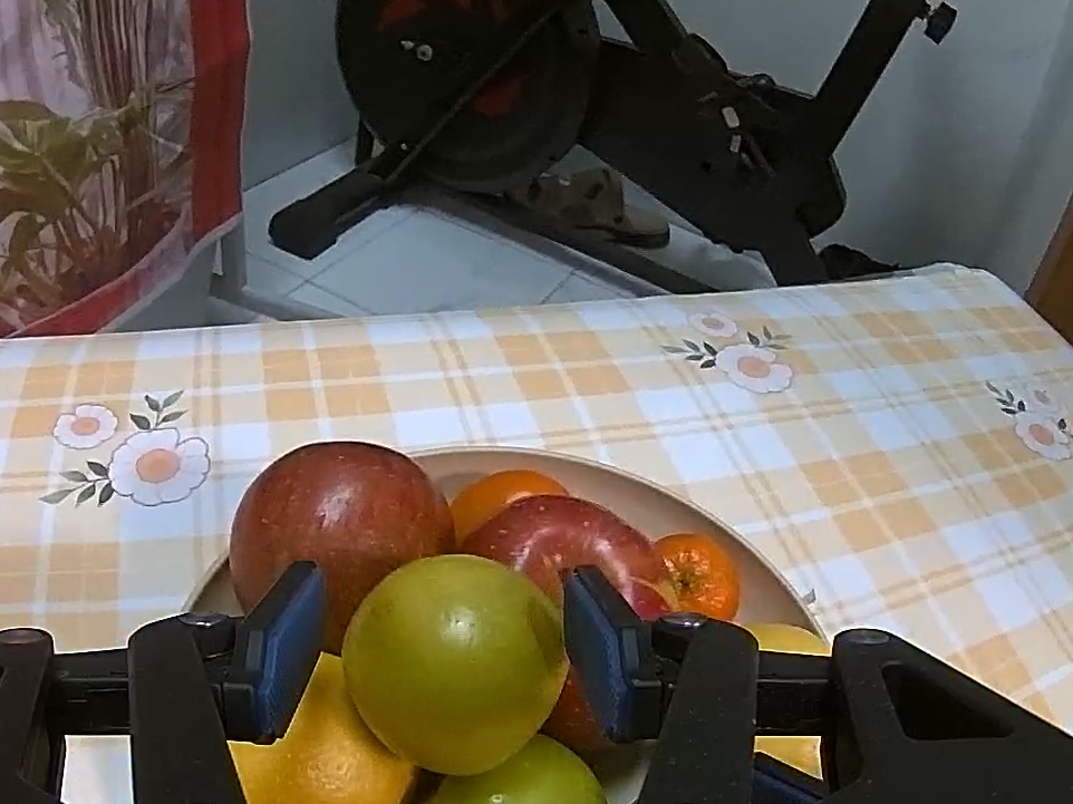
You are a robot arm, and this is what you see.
[request] Suppose the exercise bike at pixel 479,65 were placed in the green fruit at pixel 454,643's spot. Would it appear smaller in the camera image than it does now?
[reply] no
[request] Does the green fruit at pixel 454,643 fall short of being as close to the camera as the exercise bike at pixel 479,65?
[reply] no
